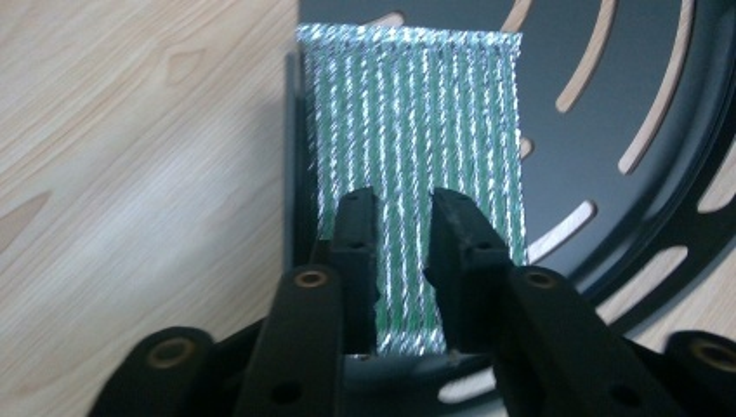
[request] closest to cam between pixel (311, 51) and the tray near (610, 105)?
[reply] Pixel (311, 51).
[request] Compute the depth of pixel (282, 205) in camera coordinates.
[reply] 6.1 in.
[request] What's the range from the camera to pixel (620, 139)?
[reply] 6.8 in.
